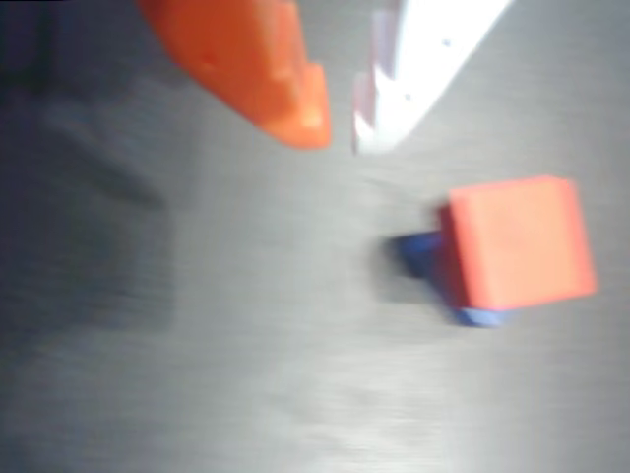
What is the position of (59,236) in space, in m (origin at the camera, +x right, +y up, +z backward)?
(-0.058, 0.000, -0.132)

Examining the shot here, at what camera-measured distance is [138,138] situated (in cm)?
13.7

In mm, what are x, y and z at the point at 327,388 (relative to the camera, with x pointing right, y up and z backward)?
(-2, -33, -137)

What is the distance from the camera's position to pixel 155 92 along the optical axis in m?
0.139

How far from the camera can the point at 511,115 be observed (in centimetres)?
15.0

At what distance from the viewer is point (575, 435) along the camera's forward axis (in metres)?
0.143

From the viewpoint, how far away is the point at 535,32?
0.153 m

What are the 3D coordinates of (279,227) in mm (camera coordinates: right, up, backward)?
(-13, 1, -140)

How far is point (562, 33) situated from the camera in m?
0.153

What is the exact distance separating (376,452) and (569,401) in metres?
0.046

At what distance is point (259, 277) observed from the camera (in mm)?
138

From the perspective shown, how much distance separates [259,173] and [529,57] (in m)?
0.070

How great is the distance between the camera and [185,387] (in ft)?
0.435

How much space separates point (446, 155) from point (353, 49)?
0.032 meters

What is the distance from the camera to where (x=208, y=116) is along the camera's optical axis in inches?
5.51

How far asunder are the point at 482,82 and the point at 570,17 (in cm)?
3.0

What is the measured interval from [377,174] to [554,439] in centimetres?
7.2

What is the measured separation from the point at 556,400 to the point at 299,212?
0.237ft
